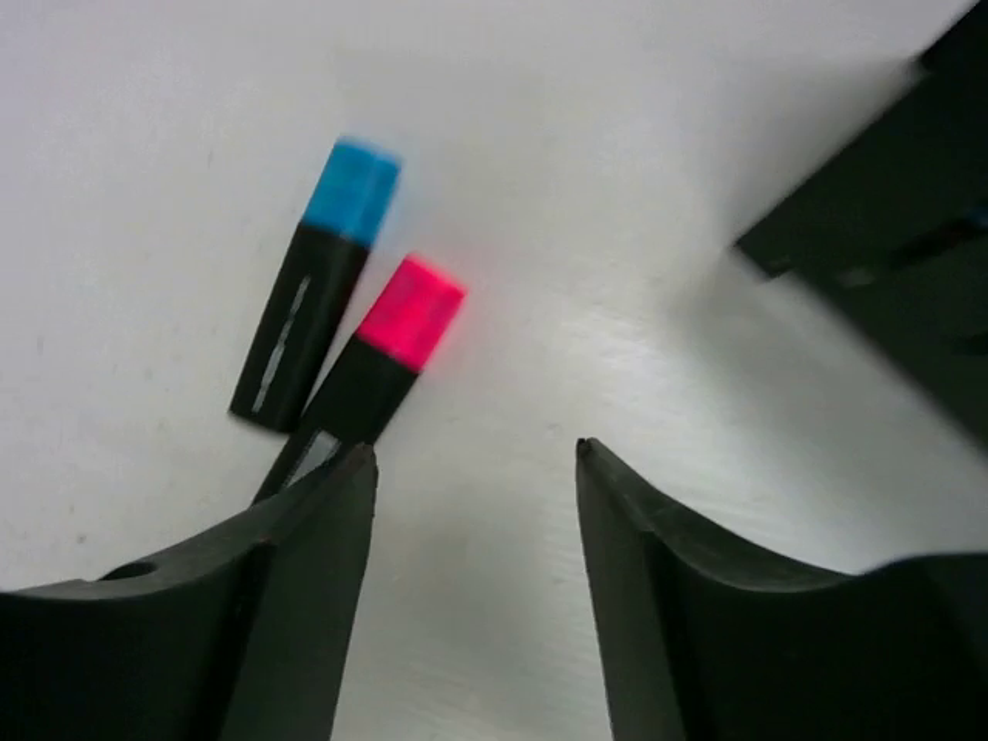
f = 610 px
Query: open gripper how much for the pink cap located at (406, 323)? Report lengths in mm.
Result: 25mm.
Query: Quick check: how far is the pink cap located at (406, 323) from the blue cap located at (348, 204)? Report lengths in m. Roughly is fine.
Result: 0.05m.
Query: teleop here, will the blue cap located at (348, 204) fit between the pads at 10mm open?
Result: No.
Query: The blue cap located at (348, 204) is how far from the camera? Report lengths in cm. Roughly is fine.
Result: 21cm.
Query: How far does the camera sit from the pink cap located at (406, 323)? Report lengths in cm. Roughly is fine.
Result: 21cm.
